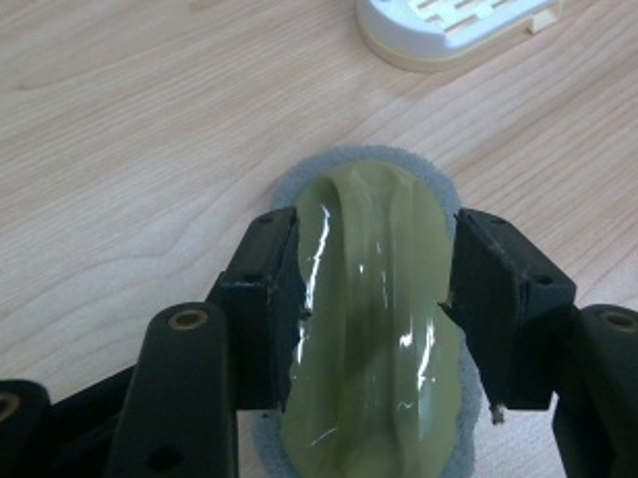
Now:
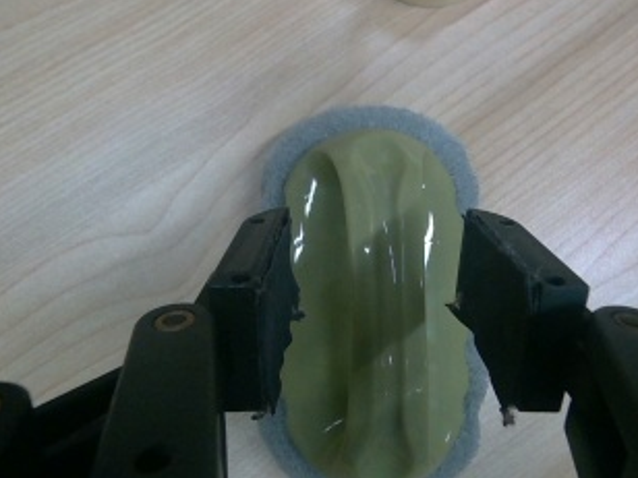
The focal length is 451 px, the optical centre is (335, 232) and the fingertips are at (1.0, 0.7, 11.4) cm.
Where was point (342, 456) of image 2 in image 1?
[335, 465]
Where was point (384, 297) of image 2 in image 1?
[376, 310]
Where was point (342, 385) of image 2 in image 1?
[335, 395]
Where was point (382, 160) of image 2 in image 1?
[379, 183]
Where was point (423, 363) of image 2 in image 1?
[414, 374]
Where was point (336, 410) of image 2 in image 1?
[329, 419]
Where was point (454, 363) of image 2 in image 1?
[447, 379]
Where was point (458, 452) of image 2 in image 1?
[453, 473]
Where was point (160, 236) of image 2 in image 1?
[173, 259]
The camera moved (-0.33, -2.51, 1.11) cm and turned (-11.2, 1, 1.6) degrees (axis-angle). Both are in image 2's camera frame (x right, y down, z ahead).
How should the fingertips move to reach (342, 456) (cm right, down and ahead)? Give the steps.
Same point in image 1: (335, 465)
Lens distortion: small
Corrected for the turn = (335, 465) rotated by (11.2, -1, -1.6) degrees = (332, 362)
Parallax in y = 362 − 456 = -94 px
Pixels from centre = 362 − 232 = 130 px
Depth = (focal length × move down − pixels from centre × move ahead) / parallax = (451 × (-2.51) − 130 × 1.11) / (-94) = (-1132.01 − 144.3) / (-94) = -1276.31 / (-94) = 13.6 cm
Right of the camera = (x − centre x) × depth / focal length = (342 − 335) × 13.6 / 451 = 0.2 cm
Down from the camera = (y − centre y) × depth / focal length = (456 − 232) × 13.6 / 451 = 6.8 cm
Offset = (right, down, depth) − fingertips = (0.2, 6.8, 13.6) − (1.0, 0.7, 11.4) = (-0.8, 6.1, 2.2) cm
Between the fingers? no
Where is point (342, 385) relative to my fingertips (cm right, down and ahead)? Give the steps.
Same point in image 1: (335, 395)
Lens distortion: small
Corrected for the turn = (335, 395) rotated by (11.2, -1, -1.6) degrees = (330, 301)
Parallax in y = 301 − 385 = -84 px
Pixels from centre = 301 − 232 = 69 px
Depth = (focal length × move down − pixels from centre × move ahead) / parallax = (451 × (-2.51) − 69 × 1.11) / (-84) = (-1132.01 − 76.59) / (-84) = -1208.6 / (-84) = 14.4 cm
Right of the camera = (x − centre x) × depth / focal length = (342 − 335) × 14.4 / 451 = 0.2 cm
Down from the camera = (y − centre y) × depth / focal length = (385 − 232) × 14.4 / 451 = 4.9 cm
Offset = (right, down, depth) − fingertips = (0.2, 4.9, 14.4) − (1.0, 0.7, 11.4) = (-0.8, 4.2, 3.0) cm
Between the fingers? no
